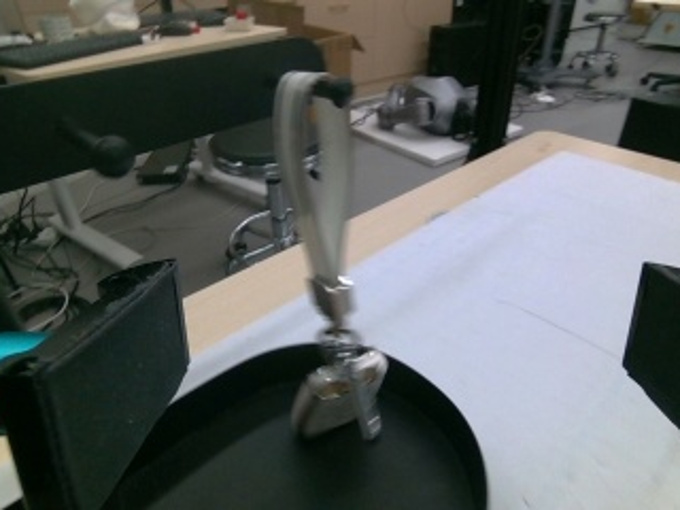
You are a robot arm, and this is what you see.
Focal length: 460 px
[INFO] pixel of the rack peg: 334,92
[INFO] camera proximity the spot at pixel 432,130 vs the spot at pixel 655,143: The spot at pixel 655,143
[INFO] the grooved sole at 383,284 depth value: Not found
[INFO] depth reading for the key fob: 24cm
